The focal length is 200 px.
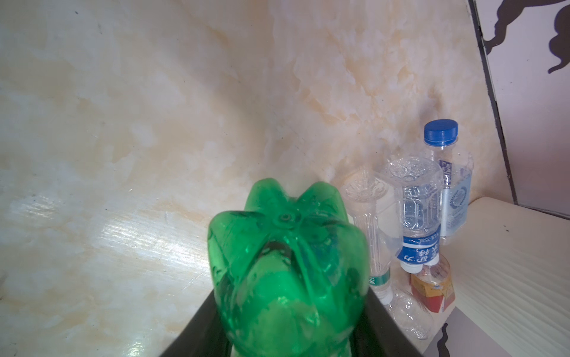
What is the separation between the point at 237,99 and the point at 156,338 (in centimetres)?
22.5

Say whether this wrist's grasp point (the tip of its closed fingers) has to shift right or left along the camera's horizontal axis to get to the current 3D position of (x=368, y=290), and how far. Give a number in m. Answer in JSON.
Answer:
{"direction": "right", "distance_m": 0.032}

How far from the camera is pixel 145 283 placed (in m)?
0.173

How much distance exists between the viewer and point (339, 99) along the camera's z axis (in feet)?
0.662

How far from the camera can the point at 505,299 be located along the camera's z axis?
306mm

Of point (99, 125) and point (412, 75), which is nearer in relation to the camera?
point (99, 125)

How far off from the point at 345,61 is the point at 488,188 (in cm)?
45.3

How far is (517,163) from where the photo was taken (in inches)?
18.23

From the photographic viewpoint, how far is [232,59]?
15.2 cm

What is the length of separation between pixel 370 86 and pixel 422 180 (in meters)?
0.112

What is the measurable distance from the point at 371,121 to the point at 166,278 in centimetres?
25.5

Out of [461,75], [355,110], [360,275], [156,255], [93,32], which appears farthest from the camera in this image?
[461,75]

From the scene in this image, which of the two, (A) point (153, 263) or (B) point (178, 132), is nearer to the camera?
(B) point (178, 132)

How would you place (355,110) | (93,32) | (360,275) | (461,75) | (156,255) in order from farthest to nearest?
(461,75) > (355,110) > (156,255) > (93,32) > (360,275)

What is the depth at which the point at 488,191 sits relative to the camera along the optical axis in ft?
1.388

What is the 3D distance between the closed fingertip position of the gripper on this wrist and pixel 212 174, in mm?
110

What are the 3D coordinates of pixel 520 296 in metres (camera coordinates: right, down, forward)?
(0.340, 0.174, 0.292)

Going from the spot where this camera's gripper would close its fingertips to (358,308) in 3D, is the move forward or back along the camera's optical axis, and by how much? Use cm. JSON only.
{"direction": "back", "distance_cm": 2.8}

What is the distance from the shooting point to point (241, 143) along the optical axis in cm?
17.3

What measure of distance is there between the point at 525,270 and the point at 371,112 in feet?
1.098

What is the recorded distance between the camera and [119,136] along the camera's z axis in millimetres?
136

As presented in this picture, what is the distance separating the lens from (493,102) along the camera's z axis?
0.353 metres

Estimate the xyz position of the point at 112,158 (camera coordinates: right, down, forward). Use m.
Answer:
(-0.122, -0.008, 0.138)

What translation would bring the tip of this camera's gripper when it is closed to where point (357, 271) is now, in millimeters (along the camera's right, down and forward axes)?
(24, -20, -28)

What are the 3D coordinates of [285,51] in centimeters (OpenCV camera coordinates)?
(-0.2, -9.3, 16.6)

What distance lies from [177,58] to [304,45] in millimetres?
101

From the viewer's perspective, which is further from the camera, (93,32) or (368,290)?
(93,32)
